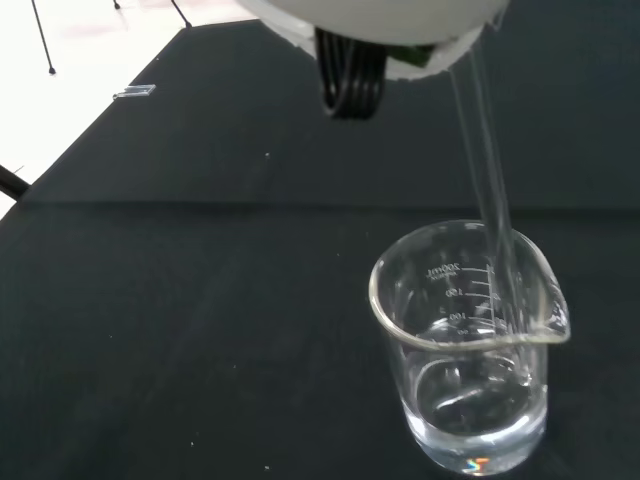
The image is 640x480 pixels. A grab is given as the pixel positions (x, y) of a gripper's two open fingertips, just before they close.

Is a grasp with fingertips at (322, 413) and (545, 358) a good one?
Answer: No

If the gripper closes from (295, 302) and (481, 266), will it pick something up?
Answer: No

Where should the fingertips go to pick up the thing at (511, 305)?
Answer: [[356, 335], [582, 313]]

